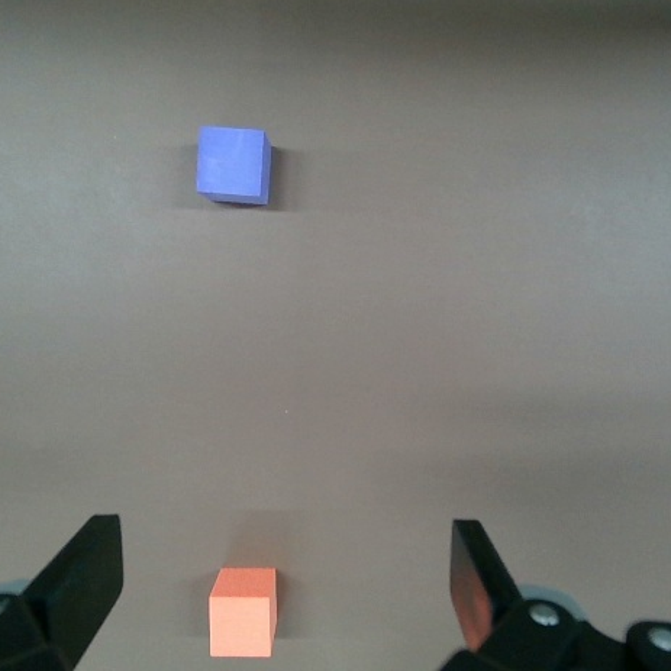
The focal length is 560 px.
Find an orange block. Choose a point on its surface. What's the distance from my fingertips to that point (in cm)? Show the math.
Where the fingertips would meet: pixel (291, 529), depth ≈ 16.4 cm
Orange block: pixel (245, 610), depth ≈ 55.3 cm
Ahead = object depth − fingertip depth = 55.3 − 16.4 = 38.9 cm
Right of the fingertips ≈ -7.1 cm
Down from the fingertips ≈ 22.3 cm
Straight-line distance = √(ahead² + right² + down²) = √(38.9² + (-7.1)² + 22.3²) = 45.4 cm
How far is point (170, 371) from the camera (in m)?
0.59
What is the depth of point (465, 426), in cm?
59.4
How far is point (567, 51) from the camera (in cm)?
56.0
